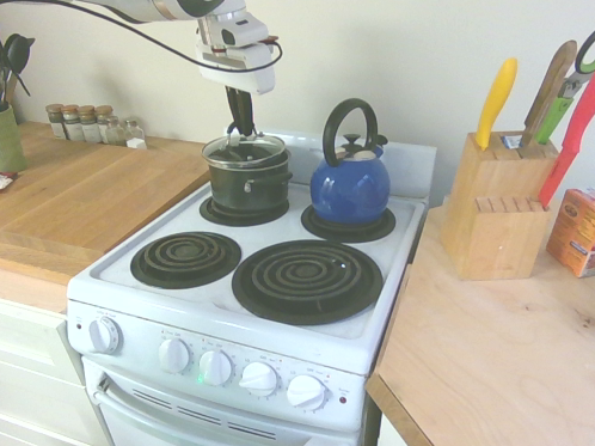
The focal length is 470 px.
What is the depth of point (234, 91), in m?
0.855
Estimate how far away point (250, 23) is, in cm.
75.8
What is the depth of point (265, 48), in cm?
76.5
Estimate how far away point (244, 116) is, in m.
0.878
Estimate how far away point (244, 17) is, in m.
0.769
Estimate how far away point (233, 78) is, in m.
0.823
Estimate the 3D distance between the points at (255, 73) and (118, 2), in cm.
22.1
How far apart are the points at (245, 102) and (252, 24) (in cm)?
14.0
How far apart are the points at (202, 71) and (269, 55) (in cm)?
18.8
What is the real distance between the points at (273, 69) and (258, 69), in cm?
2.9
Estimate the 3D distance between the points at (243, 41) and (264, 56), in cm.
4.3
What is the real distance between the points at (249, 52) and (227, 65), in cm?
8.2
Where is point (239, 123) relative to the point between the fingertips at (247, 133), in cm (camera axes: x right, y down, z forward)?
-1.4, -1.4, -1.6
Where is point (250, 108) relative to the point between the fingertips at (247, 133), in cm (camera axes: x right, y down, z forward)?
0.9, -3.6, -3.9
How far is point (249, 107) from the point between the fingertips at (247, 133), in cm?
5.6
